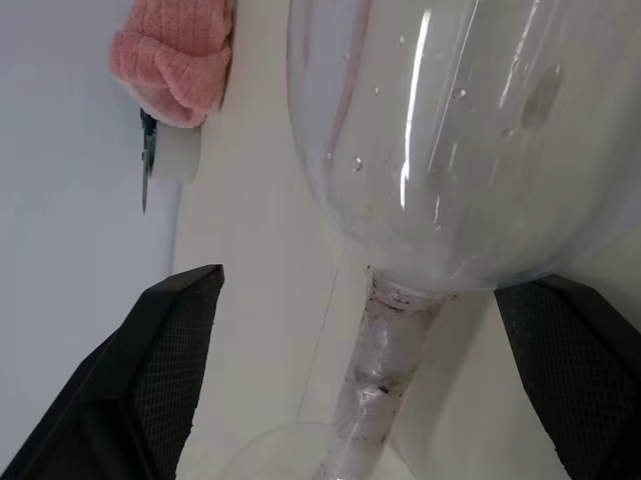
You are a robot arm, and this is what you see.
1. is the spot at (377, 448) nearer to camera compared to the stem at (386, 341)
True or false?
false
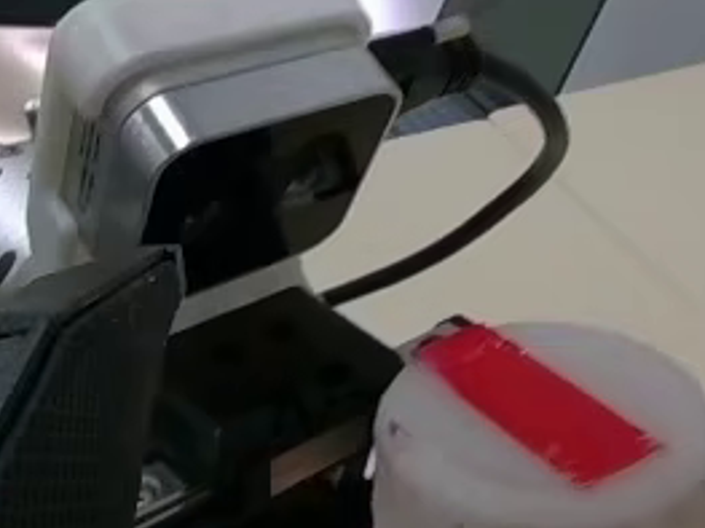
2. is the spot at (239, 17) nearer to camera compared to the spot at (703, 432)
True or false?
false
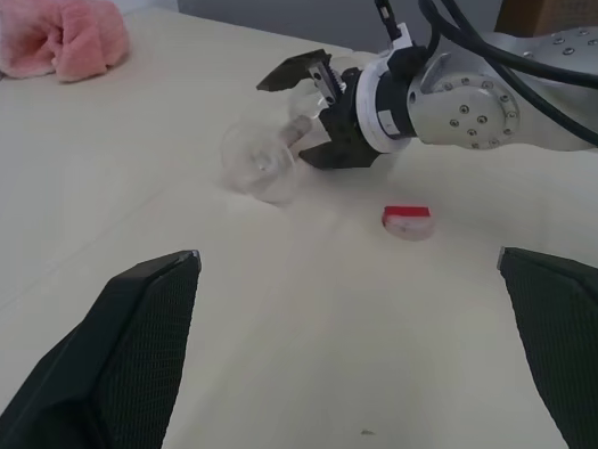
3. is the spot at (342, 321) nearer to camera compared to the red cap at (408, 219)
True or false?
true
